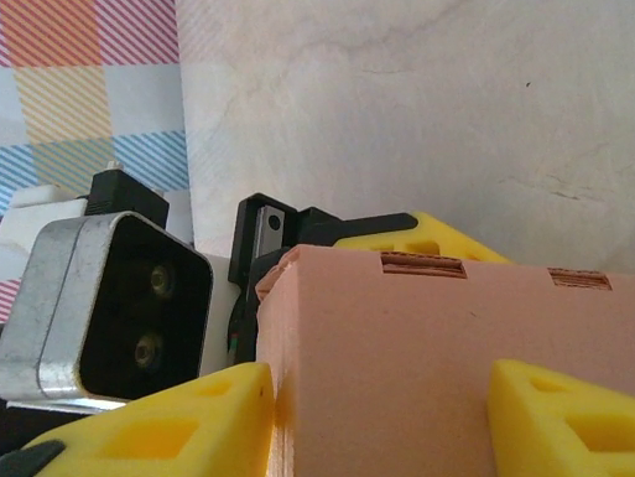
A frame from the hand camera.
Question: How far am I from the box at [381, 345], measured at the fingertips (m)? Tell me briefly.
Answer: Close to 0.009 metres.

